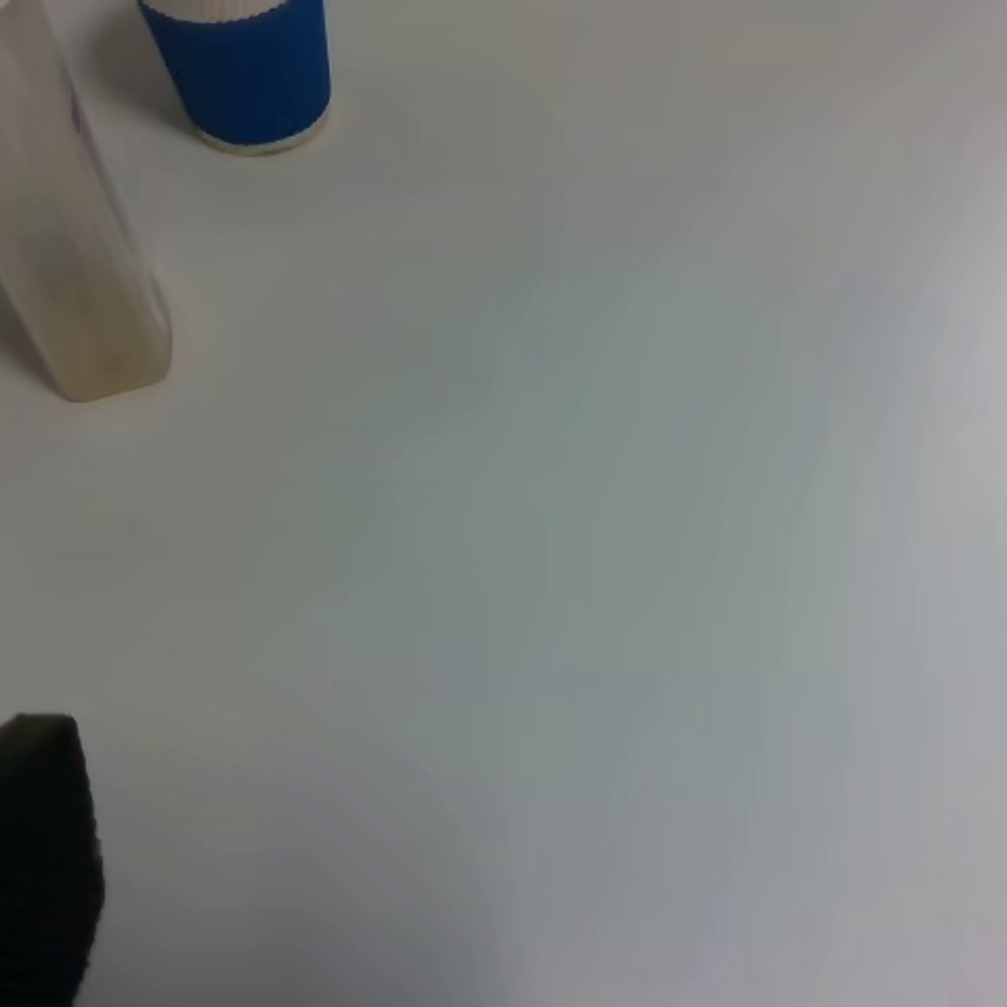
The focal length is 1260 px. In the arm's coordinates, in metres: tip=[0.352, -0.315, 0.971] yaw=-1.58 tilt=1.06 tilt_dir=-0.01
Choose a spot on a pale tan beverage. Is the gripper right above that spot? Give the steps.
Pale tan beverage: pixel (76, 292)
Where the gripper would land: below the image
Error right in the image: about -0.150 m
Error up in the image: about 0.241 m
Image right, in the arm's axes = (cos(yaw), sin(yaw)) = (cos(-1.58), sin(-1.58)) = (-0.009, -1.000)
Image up, in the arm's axes = (-sin(yaw), cos(yaw)) = (1.000, -0.009)
Move = error right * image right + error up * image up = -0.150 * (-0.009, -1.000) + 0.241 * (1.000, -0.009) = (0.242, 0.148) m
New position = tip + move = (0.352, -0.315) + (0.242, 0.148) = (0.594, -0.167) m
Distance to move = sqrt(0.242^2 + 0.148^2) = 0.284 m
Lined up (within 0.02 m)? 0.284 >= 0.02, so no
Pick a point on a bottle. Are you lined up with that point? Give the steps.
Bottle: pixel (40, 223)
Where the gripper would land: below the image
Error right in the image: about -0.150 m
Error up in the image: about 0.236 m
Image right, in the arm's axes = (cos(yaw), sin(yaw)) = (cos(-1.58), sin(-1.58)) = (-0.009, -1.000)
Image up, in the arm's axes = (-sin(yaw), cos(yaw)) = (1.000, -0.009)
Move = error right * image right + error up * image up = -0.150 * (-0.009, -1.000) + 0.236 * (1.000, -0.009) = (0.237, 0.148) m
New position = tip + move = (0.352, -0.315) + (0.237, 0.148) = (0.589, -0.167) m
Distance to move = sqrt(0.237^2 + 0.148^2) = 0.279 m
Lined up (within 0.02 m)? 0.279 >= 0.02, so no
